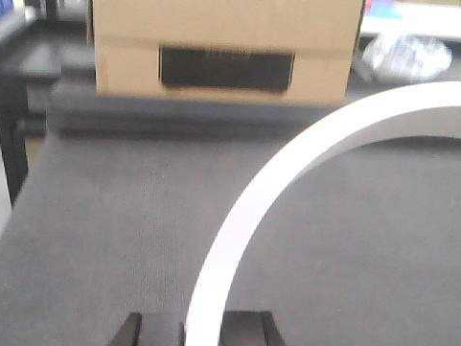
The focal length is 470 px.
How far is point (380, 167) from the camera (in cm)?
87.3
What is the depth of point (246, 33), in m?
0.85
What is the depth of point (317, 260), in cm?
63.7
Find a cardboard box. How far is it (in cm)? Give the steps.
Pixel: (282, 52)
Opposite edges: (96, 51), (352, 51)
Span in the image = 352 - 96 = 256 px
Real span ≈ 46.3 cm
Distance = focal length · real span / span in the image = 470 · 46.3 / 256 = 85.0 cm
